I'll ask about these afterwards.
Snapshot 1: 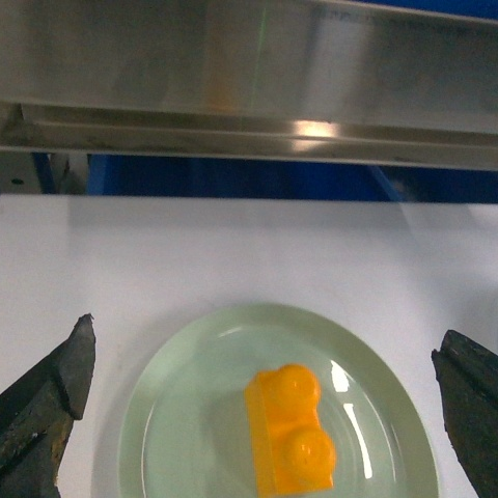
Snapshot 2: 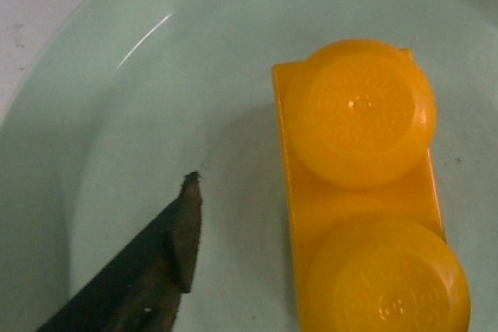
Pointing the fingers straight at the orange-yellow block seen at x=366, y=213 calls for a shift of zero centimetres right and one centimetre up.
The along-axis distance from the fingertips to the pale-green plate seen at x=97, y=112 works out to four centimetres.
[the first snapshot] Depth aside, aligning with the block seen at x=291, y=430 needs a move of two centimetres right and eleven centimetres down.
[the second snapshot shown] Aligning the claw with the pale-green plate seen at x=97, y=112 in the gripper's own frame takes seven centimetres left and zero centimetres up.
